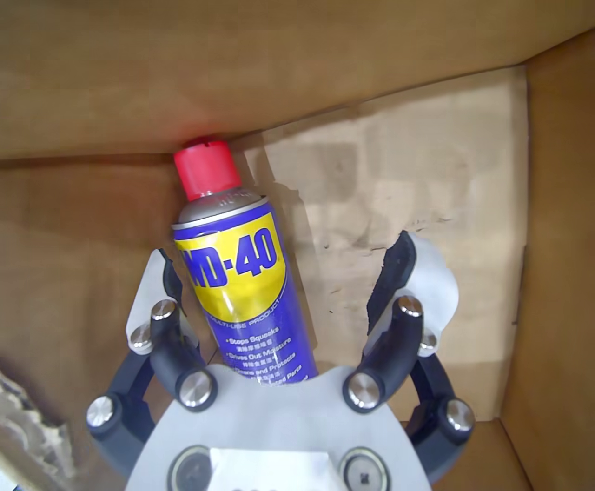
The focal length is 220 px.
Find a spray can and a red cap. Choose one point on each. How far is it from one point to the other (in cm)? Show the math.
Spray can: pixel (226, 232), depth ~ 11.2 cm
Red cap: pixel (205, 166), depth ~ 11.9 cm
Offset across the image ~ 3.8 cm
Depth offset = 11.9 - 11.2 = 0.7 cm
Total distance = sqrt(offset across the image**2 + depth offset**2) = sqrt(3.8**2 + 0.7**2) = 3.9 cm
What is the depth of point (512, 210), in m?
0.13
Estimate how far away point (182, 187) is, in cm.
15.2
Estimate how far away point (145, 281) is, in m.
0.10
